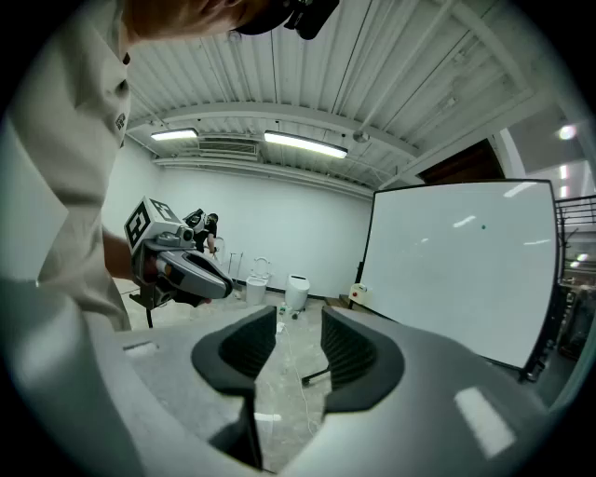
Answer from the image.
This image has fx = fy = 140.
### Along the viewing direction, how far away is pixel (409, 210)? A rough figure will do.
774 mm.

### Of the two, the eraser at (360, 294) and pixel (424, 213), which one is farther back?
The eraser at (360, 294).

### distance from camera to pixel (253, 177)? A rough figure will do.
2982 mm.

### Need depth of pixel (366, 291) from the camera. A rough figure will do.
875 mm.

